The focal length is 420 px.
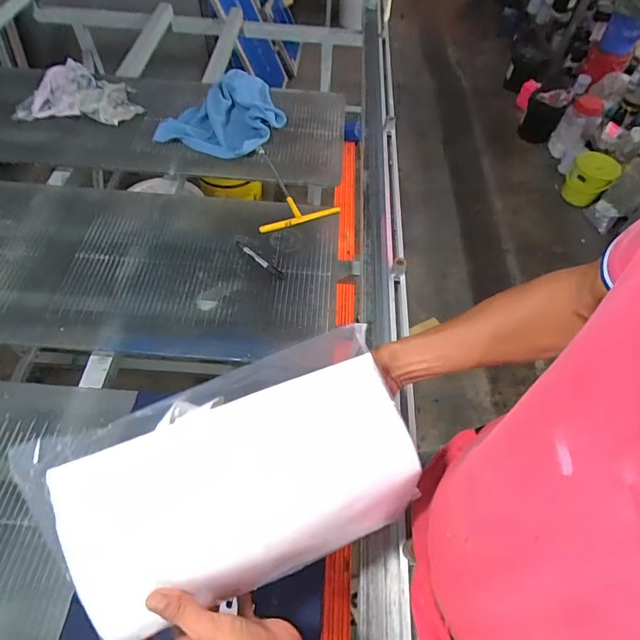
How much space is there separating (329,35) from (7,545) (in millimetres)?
1780

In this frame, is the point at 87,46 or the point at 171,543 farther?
the point at 87,46

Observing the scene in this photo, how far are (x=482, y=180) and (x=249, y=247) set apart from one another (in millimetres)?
1399

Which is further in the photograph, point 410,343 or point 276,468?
point 410,343

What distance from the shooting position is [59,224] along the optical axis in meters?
0.87

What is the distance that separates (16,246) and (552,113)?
219.3 cm

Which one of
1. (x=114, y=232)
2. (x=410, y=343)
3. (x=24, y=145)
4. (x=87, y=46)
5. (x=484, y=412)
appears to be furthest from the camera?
(x=87, y=46)

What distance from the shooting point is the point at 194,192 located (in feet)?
5.39

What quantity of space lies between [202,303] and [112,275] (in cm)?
19.6

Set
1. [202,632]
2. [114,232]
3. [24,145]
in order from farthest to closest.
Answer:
[24,145] > [114,232] > [202,632]

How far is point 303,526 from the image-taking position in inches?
16.31

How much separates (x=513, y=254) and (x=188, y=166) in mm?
1369

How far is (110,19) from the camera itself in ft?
5.75

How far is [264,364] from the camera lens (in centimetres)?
46.8

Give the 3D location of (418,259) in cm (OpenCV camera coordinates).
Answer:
(43.0, -26.5, 183.1)

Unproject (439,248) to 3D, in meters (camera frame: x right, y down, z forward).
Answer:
(0.531, -0.318, 1.859)

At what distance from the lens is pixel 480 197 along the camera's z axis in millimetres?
1819

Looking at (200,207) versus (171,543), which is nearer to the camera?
(171,543)

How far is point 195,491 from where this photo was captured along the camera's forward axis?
0.40m

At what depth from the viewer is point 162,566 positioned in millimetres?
371

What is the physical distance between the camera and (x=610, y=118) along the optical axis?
1855mm

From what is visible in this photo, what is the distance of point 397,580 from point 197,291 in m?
0.57

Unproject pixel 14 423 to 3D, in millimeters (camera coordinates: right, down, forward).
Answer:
(-465, 158, 636)
